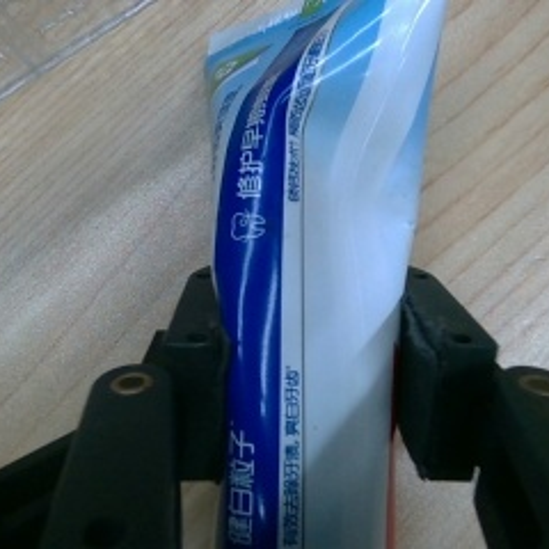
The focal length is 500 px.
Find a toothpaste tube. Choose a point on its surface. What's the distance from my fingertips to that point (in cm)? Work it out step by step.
Where the fingertips would meet: at (301, 307), depth ≈ 11.4 cm
Toothpaste tube: at (321, 72), depth ≈ 7.4 cm
Forward = object depth - fingertip depth = 7.4 - 11.4 = -4.0 cm
Right of the fingertips ≈ 0.0 cm
Down from the fingertips ≈ -3.8 cm
Total distance = √(forward² + right² + down²) = √((-4.0)² + 0.0² + (-3.8)²) = 5.5 cm
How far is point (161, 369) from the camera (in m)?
0.072
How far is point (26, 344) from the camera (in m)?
0.114
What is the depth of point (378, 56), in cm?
7.4
